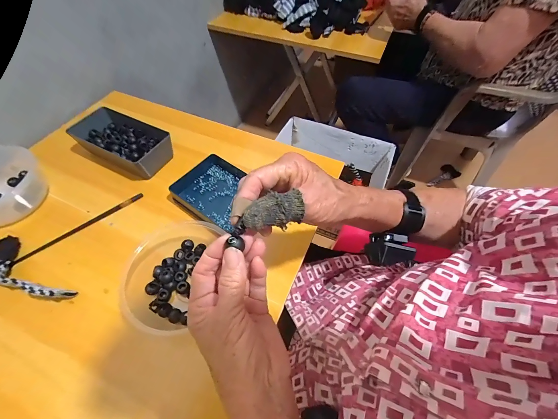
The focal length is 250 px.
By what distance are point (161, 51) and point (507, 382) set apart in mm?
999

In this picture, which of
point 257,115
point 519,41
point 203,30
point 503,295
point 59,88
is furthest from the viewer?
point 257,115

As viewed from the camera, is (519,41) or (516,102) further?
(516,102)

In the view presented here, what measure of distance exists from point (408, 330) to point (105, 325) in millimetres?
361

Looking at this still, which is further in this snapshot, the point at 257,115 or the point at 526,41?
the point at 257,115

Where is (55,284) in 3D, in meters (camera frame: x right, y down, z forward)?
(-0.316, 0.107, 0.357)

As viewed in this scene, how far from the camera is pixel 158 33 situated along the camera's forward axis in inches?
29.60

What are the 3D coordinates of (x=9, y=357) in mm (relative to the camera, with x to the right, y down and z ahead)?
(-333, 183, 313)

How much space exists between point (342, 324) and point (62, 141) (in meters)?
0.64

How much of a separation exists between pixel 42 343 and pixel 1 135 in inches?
22.32

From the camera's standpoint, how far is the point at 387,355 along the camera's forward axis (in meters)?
0.20

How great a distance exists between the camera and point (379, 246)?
30.4cm

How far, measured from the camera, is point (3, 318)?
1.104ft

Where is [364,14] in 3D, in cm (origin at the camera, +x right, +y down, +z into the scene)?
(28.2, -64.5, 83.5)

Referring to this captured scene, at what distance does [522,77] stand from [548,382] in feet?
2.78

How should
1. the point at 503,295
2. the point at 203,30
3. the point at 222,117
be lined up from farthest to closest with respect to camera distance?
the point at 222,117
the point at 203,30
the point at 503,295

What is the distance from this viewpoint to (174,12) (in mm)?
751

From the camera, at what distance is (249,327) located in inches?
7.80

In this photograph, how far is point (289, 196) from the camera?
0.23 metres

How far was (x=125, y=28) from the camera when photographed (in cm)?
67.7

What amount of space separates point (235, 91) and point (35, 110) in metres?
0.83

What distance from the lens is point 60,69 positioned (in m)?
0.59

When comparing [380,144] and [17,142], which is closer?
[17,142]
